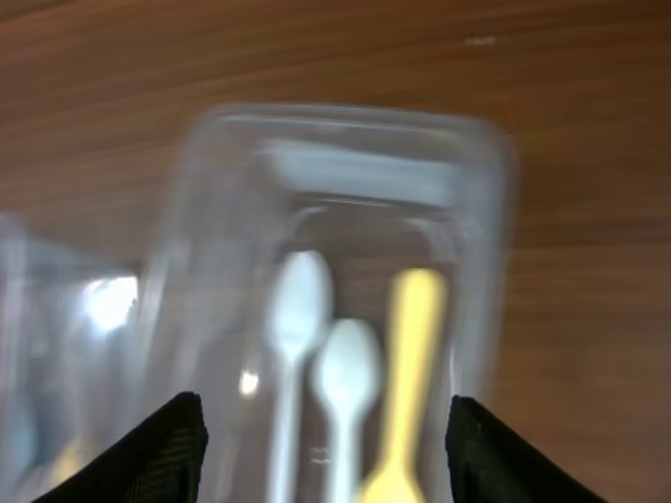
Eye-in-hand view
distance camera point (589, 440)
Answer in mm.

231

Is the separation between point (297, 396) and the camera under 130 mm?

no

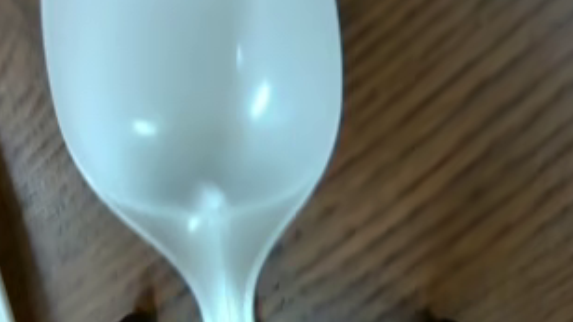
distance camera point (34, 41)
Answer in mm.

81

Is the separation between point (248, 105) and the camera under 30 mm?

no

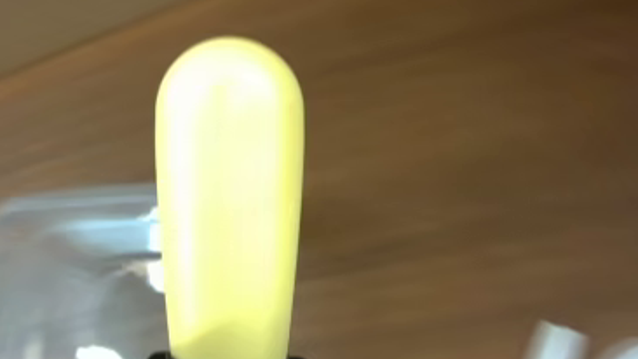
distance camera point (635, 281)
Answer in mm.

305

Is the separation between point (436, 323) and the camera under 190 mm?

no

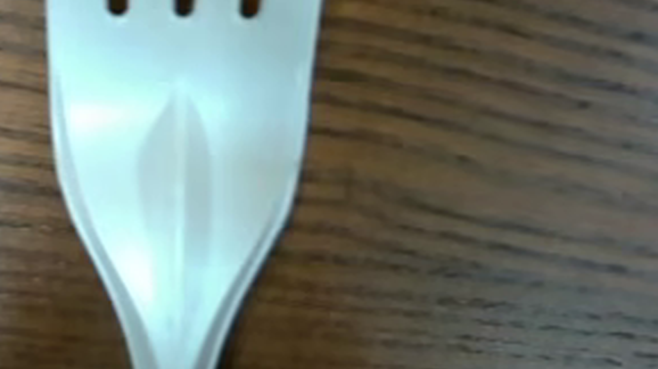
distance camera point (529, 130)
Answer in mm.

86

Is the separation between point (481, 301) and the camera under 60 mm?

no

